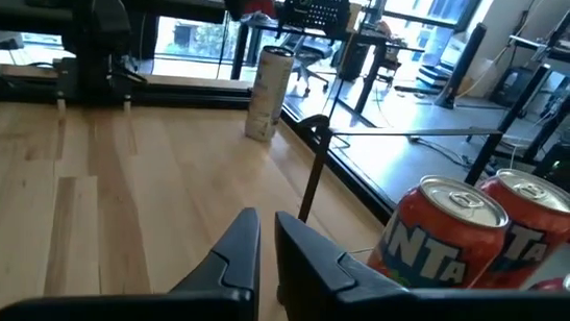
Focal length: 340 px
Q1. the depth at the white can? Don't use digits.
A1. fifty-four centimetres

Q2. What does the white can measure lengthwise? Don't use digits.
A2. sixteen centimetres

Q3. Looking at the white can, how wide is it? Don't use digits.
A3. five centimetres

